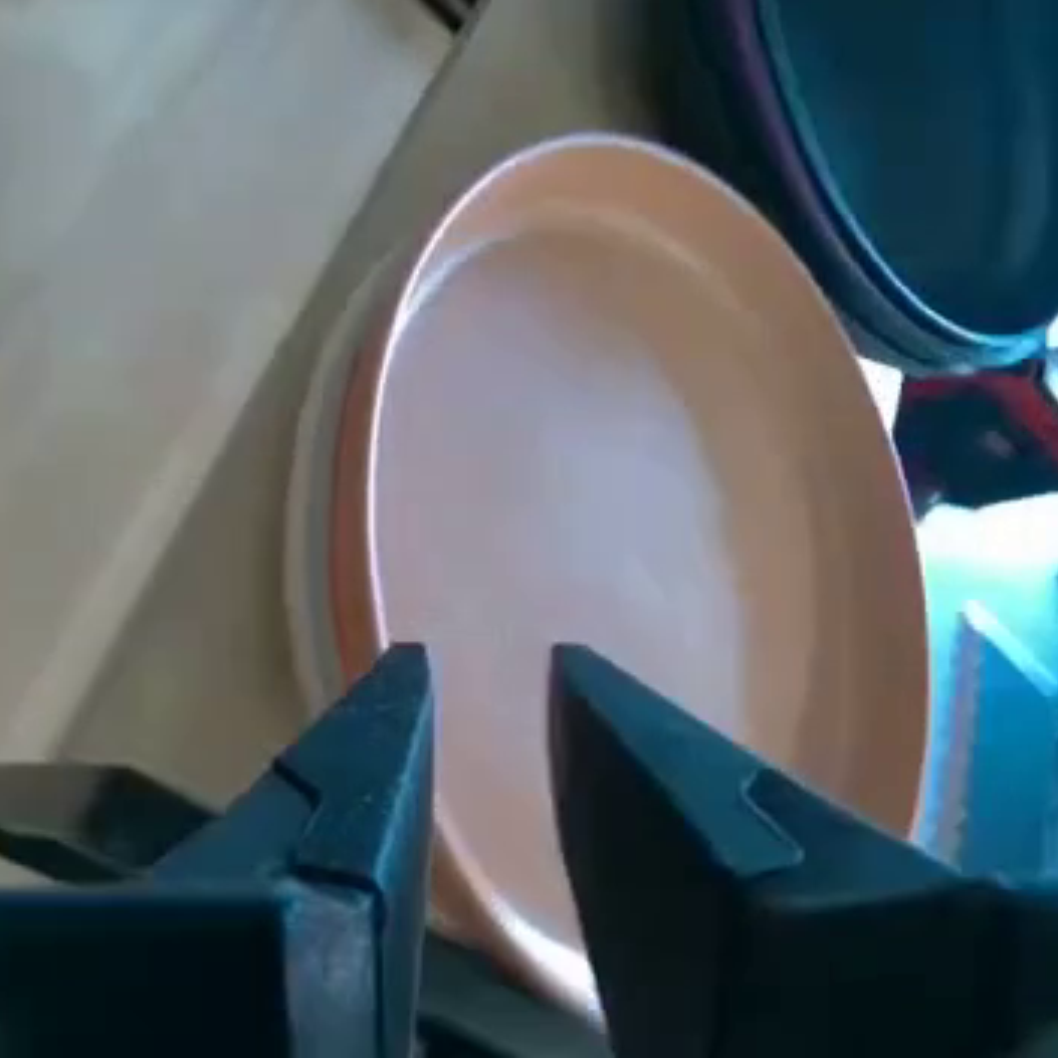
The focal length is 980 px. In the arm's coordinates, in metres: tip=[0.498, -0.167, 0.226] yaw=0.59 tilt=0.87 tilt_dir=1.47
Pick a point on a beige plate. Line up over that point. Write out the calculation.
Beige plate: at (619, 489)
Where the gripper would land: (198, 721)
Error right in the image: about 0.109 m
Error up in the image: about 0.062 m
Image right, in the arm's axes = (cos(yaw), sin(yaw)) = (cos(0.59), sin(0.59)) = (0.831, 0.556)
Image up, in the arm's axes = (-sin(yaw), cos(yaw)) = (-0.556, 0.831)
Move = error right * image right + error up * image up = 0.109 * (0.831, 0.556) + 0.062 * (-0.556, 0.831) = (0.056, 0.112) m
Goal = tip + move = (0.498, -0.167) + (0.056, 0.112) = (0.554, -0.055) m
Distance to move = sqrt(0.056^2 + 0.112^2) = 0.125 m
Lined up before the move (within 0.02 m)? 0.125 >= 0.02, so no
